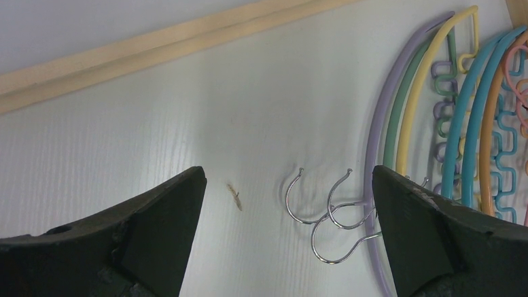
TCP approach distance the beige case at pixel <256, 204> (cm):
Not in view.
metal hooks position in the image:
<329, 212>
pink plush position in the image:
Not in frame.
